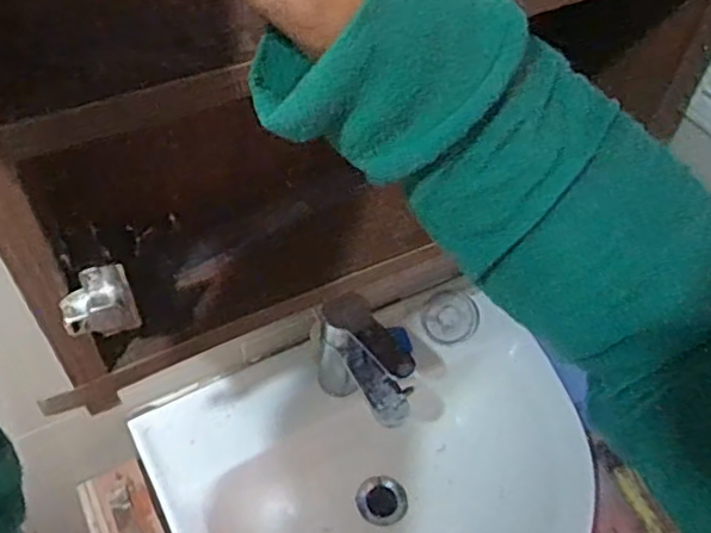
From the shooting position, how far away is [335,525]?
81.2cm

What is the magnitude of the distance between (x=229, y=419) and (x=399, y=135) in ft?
1.99

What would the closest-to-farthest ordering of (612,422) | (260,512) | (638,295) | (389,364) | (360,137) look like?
(360,137) < (638,295) < (612,422) < (389,364) < (260,512)

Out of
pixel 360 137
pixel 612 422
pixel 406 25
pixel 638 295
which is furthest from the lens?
pixel 612 422

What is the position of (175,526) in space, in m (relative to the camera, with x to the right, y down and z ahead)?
(-0.181, 0.262, 0.705)

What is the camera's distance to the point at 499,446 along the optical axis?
841mm

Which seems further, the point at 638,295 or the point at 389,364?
the point at 389,364

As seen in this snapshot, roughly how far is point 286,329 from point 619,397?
1.662ft

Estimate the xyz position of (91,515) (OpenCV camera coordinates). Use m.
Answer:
(-0.299, 0.282, 0.793)

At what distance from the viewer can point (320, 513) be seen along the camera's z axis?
0.82 metres

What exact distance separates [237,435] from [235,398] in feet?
0.14

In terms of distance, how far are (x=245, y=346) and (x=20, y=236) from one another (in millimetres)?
454

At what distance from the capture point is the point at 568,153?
0.25m

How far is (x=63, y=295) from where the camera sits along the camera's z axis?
1.278ft

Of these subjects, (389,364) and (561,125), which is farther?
(389,364)

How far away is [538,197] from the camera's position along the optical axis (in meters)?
0.25

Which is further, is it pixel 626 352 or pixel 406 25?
pixel 626 352

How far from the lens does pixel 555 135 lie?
0.24m

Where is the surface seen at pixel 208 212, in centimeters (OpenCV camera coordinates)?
(-11.5, -4.2, 54.6)

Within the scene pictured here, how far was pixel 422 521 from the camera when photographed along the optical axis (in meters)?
0.82

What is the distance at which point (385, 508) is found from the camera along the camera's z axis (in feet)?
2.72

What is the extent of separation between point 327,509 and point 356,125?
2.228ft

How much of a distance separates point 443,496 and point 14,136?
66.6 cm
